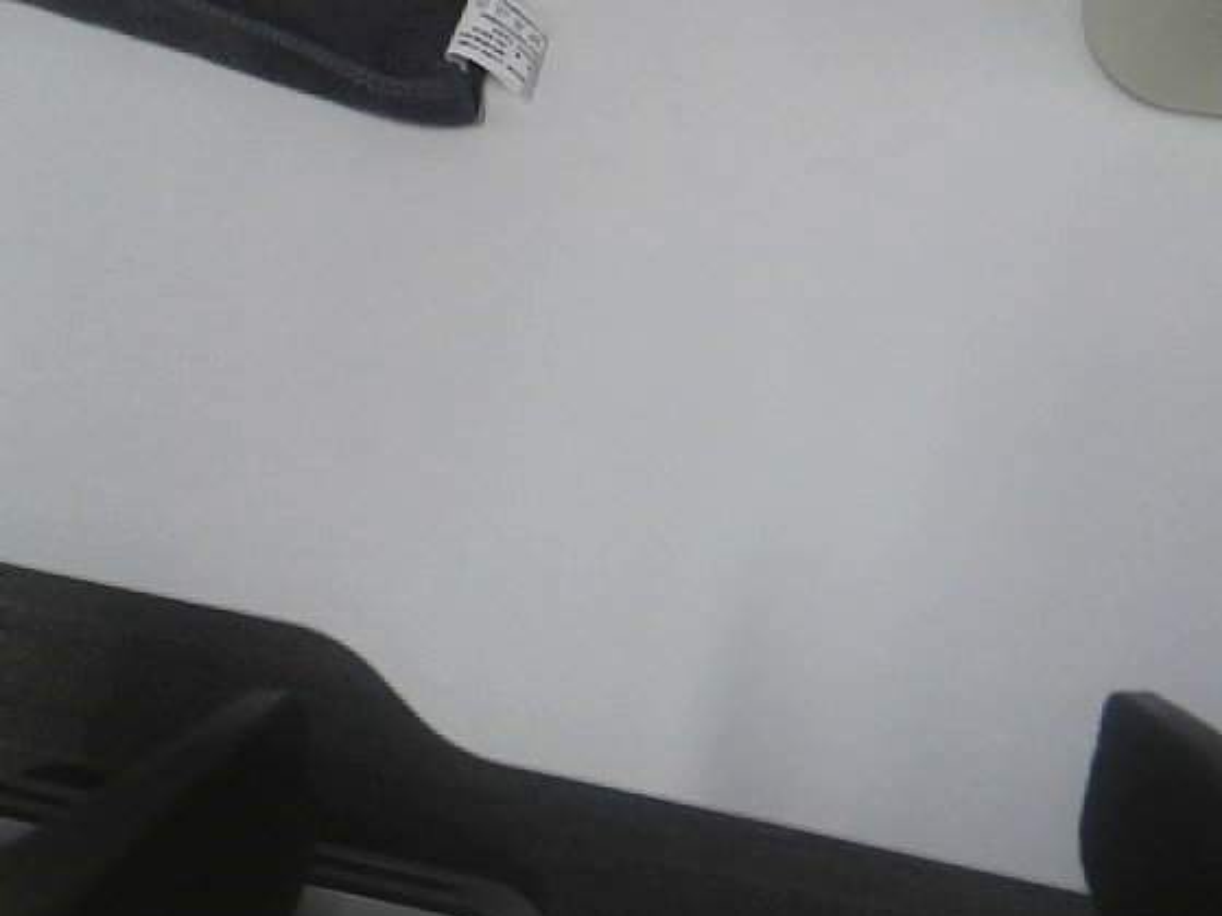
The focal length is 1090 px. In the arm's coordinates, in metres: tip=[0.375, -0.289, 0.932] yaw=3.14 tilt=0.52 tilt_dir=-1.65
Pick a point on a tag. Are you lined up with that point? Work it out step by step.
Tag: pixel (499, 42)
Where the gripper would land: (655, 704)
Gap right in the picture ≈ -0.047 m
Gap up in the picture ≈ 0.192 m
Picture right, in the arm's axes = (cos(yaw), sin(yaw)) = (cos(3.14), sin(3.14)) = (-1.000, 0.002)
Picture up, in the arm's axes = (-sin(yaw), cos(yaw)) = (-0.002, -1.000)
Move = gap right × picture right + gap up × picture up = -0.047 × (-1.000, 0.002) + 0.192 × (-0.002, -1.000) = (0.047, -0.192) m
New position = tip + move = (0.375, -0.289) + (0.047, -0.192) = (0.422, -0.481) m
Length of the move = √(0.047² + (-0.192)²) = 0.198 m
Lined up (within 0.02 m)? 0.198 ≥ 0.02, so no
